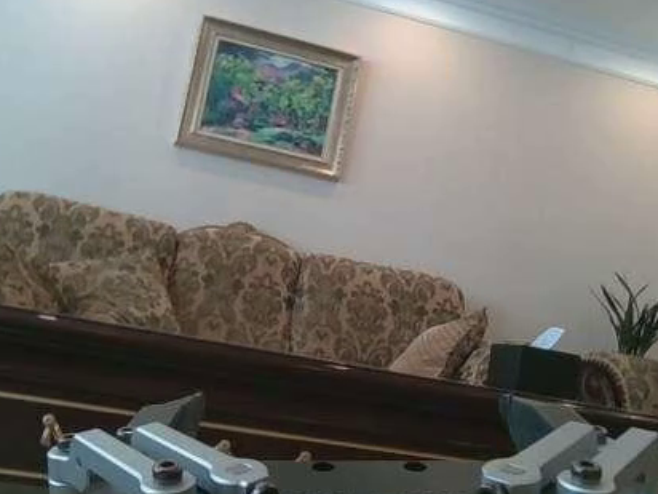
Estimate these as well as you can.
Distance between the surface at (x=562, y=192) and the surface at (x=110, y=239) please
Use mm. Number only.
2285
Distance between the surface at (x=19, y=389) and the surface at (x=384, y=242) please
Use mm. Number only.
2412
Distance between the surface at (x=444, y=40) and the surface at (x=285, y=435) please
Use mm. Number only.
2895
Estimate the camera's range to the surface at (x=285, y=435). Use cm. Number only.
81.8
